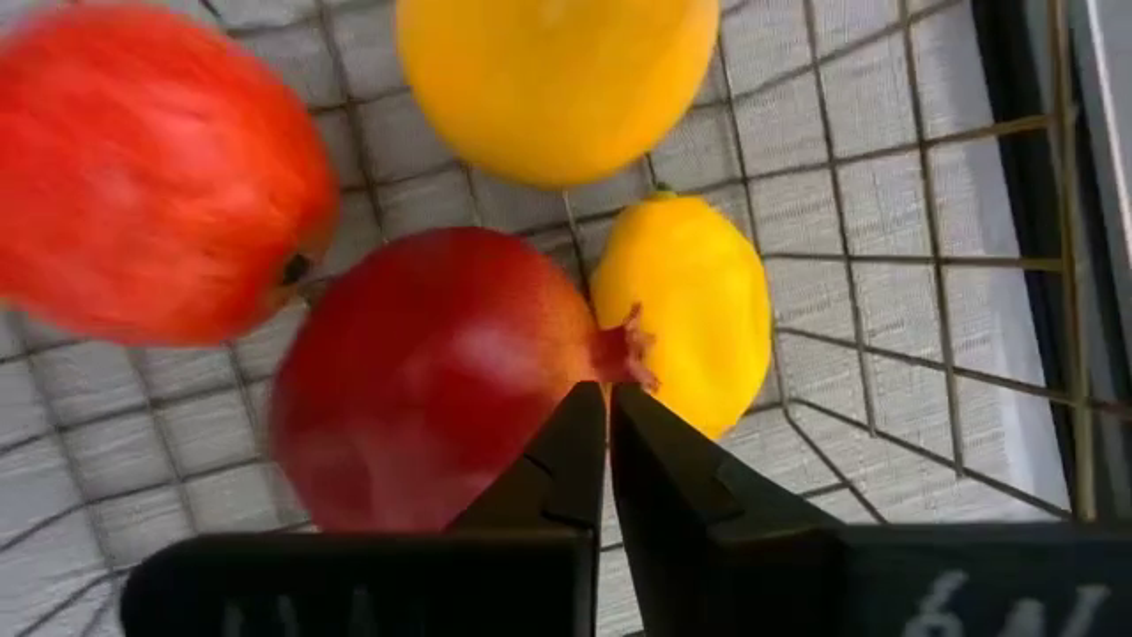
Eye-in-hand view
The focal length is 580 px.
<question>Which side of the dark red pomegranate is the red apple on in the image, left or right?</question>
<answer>left</answer>
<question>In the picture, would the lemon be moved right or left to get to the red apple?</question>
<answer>left</answer>
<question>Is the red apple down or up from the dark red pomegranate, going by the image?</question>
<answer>up</answer>
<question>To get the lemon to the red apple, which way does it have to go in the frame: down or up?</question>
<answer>up</answer>
